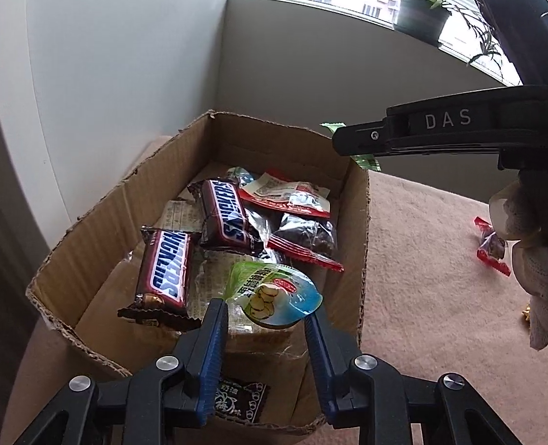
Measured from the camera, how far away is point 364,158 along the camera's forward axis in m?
0.178

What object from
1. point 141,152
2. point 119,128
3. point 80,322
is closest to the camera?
point 80,322

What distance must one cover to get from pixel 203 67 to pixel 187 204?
461 mm

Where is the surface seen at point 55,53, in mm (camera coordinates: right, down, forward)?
(-148, -117, 136)

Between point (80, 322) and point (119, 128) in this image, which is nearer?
point (80, 322)

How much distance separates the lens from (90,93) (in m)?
0.198

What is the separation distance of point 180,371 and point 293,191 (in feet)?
0.658

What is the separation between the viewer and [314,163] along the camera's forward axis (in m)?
0.302

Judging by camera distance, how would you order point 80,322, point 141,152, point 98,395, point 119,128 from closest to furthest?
point 98,395, point 80,322, point 119,128, point 141,152

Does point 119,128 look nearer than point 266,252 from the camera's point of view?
No

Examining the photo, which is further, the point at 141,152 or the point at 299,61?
the point at 299,61

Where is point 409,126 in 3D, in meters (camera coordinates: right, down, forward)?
(0.054, -0.038, 0.104)

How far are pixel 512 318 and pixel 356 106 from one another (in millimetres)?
654

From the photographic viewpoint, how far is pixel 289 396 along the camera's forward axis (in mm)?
158

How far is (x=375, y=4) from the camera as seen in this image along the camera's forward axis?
111.0 cm

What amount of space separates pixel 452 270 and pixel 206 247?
25.6 cm

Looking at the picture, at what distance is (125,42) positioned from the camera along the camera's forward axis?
22.9 cm

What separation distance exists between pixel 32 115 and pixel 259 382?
0.718 feet

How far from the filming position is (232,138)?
12.12 inches

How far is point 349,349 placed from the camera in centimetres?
8.5

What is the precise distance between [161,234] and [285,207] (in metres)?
0.105

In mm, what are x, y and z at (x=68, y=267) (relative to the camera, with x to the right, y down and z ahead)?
(-124, 27, 146)

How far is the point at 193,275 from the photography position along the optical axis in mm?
163
